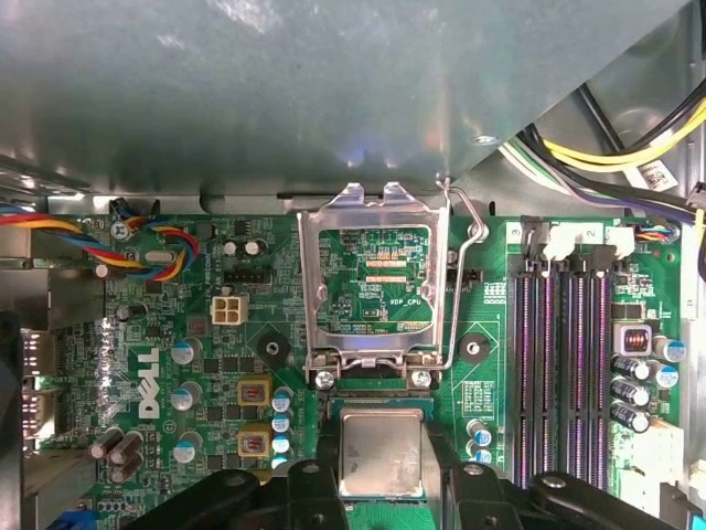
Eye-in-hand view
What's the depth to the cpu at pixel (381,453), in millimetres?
Depth: 158 mm.

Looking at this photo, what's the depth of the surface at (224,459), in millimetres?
163 mm from the camera.

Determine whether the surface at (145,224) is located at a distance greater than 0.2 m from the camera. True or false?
False.

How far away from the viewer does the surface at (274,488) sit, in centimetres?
I'd estimate 10.4 cm.

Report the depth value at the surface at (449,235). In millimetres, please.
I'd say 163 mm.

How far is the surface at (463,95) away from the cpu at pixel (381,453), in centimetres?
Looks like 12.9 cm.

